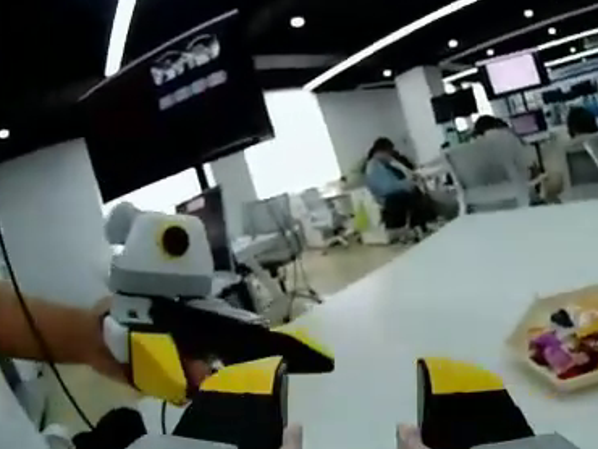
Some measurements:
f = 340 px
Which has the larger depth value, the surface at (563, 275) or the surface at (432, 257)? Tell me briefly.
Looks like the surface at (432, 257).
whats closer to the camera the surface at (521, 33) or the surface at (569, 296)
Tell me briefly.
The surface at (569, 296) is nearer.
Which is closer to the camera if you compare the surface at (328, 78) and the surface at (104, 254)? Tell me briefly.
The nearer one is the surface at (104, 254).
